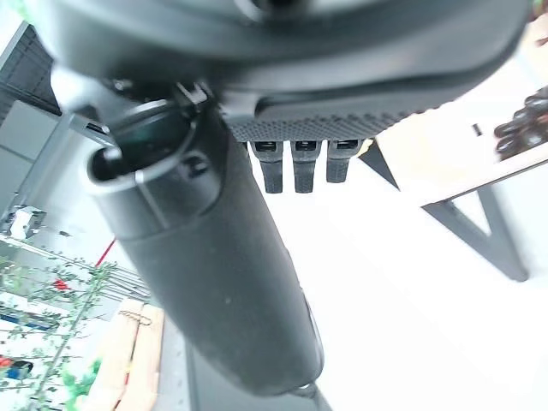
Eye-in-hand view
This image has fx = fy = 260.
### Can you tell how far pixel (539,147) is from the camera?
9in

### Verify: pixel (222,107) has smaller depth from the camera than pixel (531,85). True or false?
true

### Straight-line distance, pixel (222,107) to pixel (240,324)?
2in

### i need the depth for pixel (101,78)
2in

